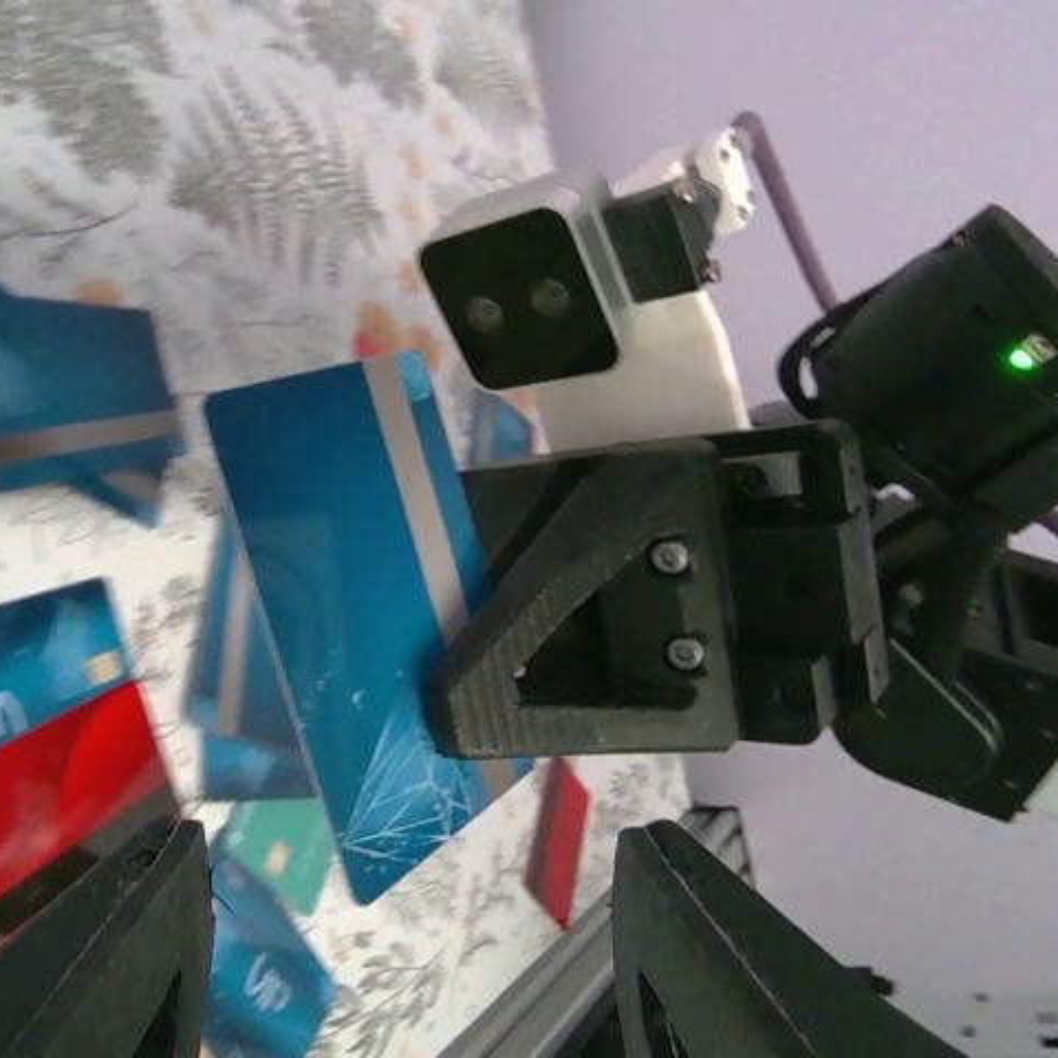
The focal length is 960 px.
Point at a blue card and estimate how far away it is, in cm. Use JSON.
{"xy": [351, 516], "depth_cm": 16.0}
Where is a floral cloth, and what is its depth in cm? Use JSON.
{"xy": [197, 159], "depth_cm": 38.5}
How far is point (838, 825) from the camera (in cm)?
72.5
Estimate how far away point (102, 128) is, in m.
0.34
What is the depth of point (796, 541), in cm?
20.2
